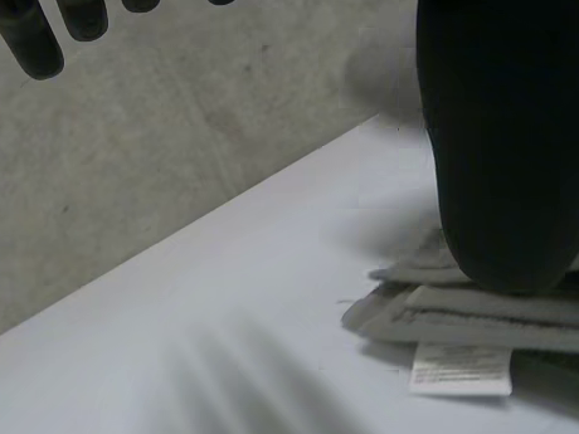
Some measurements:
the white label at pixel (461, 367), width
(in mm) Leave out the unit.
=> 22
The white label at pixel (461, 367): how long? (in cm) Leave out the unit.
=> 4.3
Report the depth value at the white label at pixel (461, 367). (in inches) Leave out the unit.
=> 8.4
